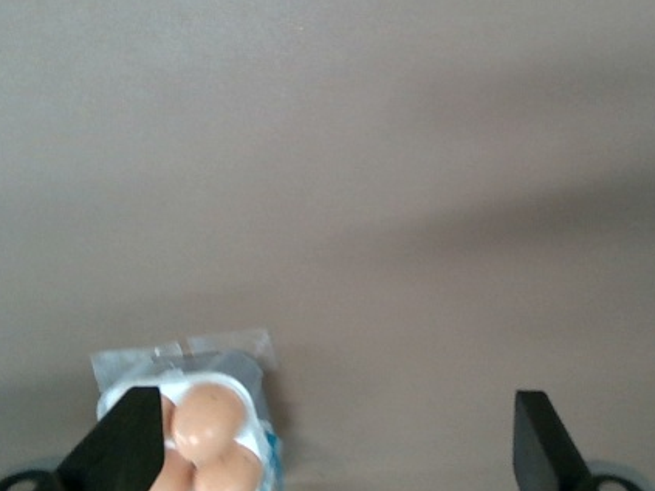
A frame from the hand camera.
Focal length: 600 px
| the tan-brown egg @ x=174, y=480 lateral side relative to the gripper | left |
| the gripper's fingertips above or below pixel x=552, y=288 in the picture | below |
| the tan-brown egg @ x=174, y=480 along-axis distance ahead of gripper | 19.6 cm |
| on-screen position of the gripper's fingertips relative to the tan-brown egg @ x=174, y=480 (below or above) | above |
